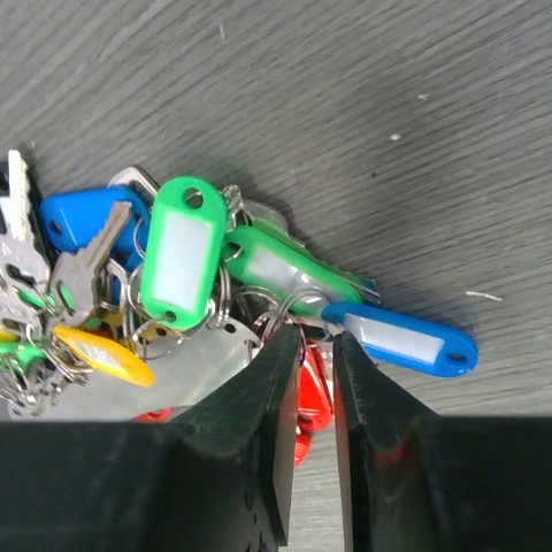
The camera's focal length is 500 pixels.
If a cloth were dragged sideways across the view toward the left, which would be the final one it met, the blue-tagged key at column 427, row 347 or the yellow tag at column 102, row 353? The yellow tag.
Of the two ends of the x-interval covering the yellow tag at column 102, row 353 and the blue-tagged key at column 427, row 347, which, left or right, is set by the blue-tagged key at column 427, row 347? Right.
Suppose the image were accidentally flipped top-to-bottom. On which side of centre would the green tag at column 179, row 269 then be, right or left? Left.
